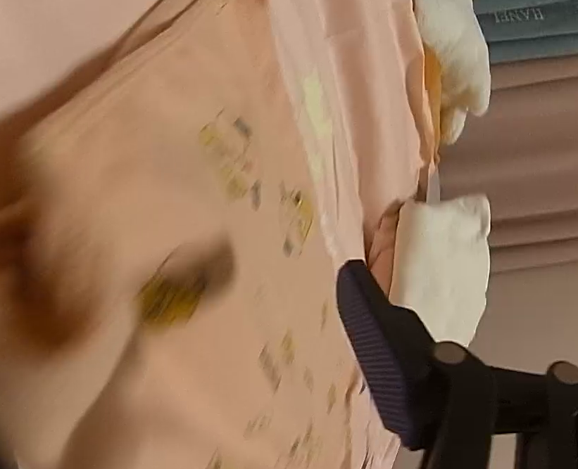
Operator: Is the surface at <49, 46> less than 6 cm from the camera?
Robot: No.
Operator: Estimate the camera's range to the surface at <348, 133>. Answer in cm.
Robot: 48.2 cm.
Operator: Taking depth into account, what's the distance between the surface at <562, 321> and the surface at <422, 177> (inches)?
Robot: 51.1 in.
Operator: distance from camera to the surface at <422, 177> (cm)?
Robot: 60.5 cm.
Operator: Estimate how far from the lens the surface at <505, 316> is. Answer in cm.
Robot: 156.9 cm.
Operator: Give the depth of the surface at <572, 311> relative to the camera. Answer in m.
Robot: 1.448 m.
